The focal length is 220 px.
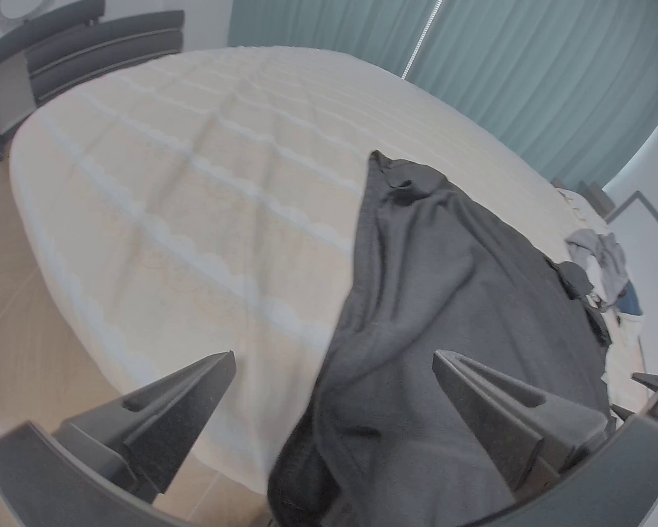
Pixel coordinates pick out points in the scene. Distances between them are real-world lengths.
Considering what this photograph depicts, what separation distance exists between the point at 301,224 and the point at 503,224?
0.30m

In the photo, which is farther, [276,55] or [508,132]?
[508,132]

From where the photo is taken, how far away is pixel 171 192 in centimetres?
15.2

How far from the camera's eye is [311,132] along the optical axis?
0.26m

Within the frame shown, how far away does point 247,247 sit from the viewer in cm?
15.1

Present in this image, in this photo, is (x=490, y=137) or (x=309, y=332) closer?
(x=309, y=332)

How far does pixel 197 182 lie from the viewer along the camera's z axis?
0.17m

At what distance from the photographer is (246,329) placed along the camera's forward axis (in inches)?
4.88

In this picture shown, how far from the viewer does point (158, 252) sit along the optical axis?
12.8 centimetres

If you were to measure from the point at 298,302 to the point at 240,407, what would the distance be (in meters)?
0.07

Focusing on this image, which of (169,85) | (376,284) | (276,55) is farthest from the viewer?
(276,55)

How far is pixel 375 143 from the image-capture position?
29.6 centimetres

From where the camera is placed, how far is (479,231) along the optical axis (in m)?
0.23

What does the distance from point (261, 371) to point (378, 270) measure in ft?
0.36

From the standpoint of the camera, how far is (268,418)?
4.09 inches

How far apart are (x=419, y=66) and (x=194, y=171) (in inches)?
63.79

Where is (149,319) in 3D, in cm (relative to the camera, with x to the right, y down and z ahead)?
(-10.8, 3.5, 10.8)

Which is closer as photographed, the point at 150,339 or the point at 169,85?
the point at 150,339

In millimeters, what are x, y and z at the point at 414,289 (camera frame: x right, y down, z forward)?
(67, 20, 165)

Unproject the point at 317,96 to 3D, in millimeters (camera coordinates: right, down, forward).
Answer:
(-23, -312, 343)

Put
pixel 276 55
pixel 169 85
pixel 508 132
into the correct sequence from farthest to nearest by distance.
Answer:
1. pixel 508 132
2. pixel 276 55
3. pixel 169 85

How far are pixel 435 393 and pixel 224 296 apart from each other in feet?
0.49

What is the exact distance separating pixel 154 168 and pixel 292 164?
0.446 feet
